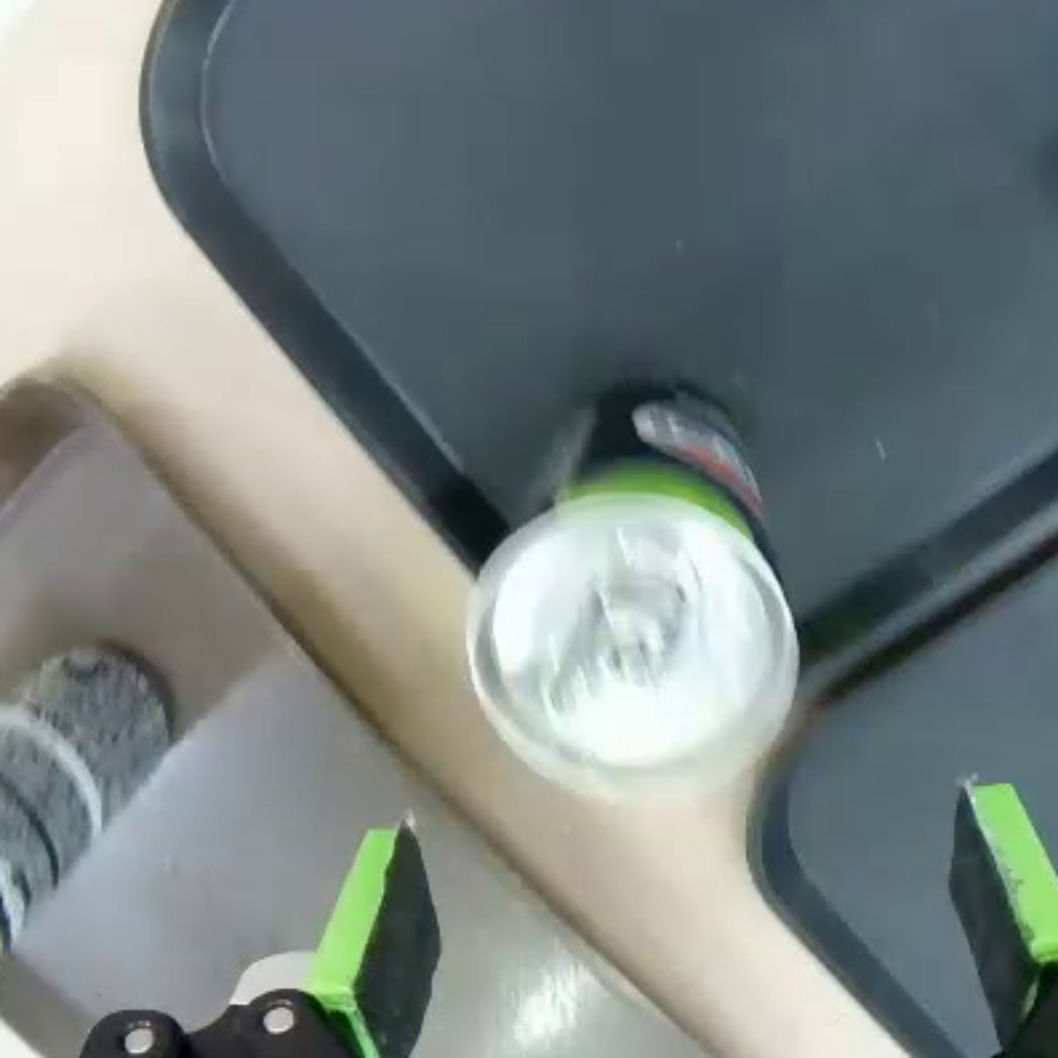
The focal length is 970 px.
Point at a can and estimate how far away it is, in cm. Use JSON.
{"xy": [627, 627], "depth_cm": 14.8}
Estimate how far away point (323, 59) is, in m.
0.23
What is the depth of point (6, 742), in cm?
22.0
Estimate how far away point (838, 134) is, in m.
0.22
